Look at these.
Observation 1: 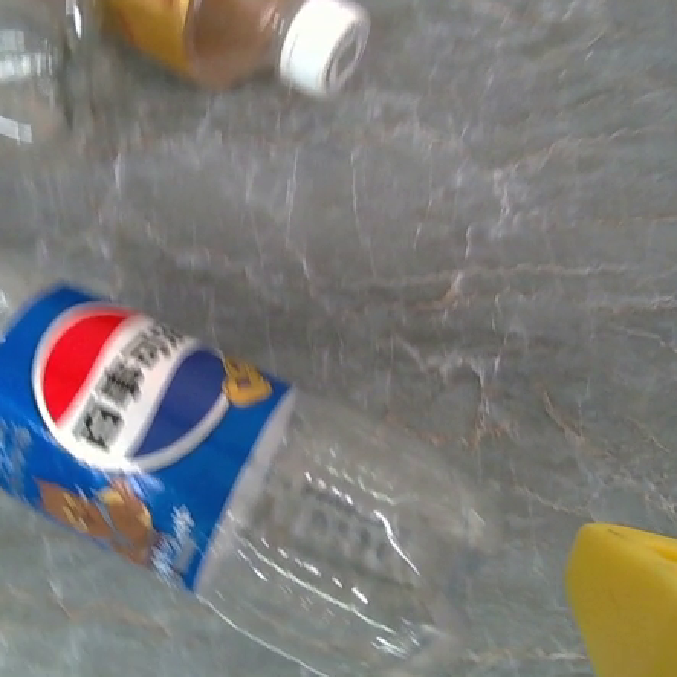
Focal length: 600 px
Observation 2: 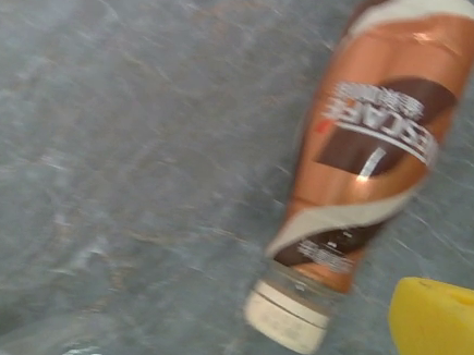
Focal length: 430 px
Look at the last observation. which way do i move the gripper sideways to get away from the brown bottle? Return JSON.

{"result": "left"}

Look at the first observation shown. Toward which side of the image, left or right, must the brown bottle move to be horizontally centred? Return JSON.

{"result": "right"}

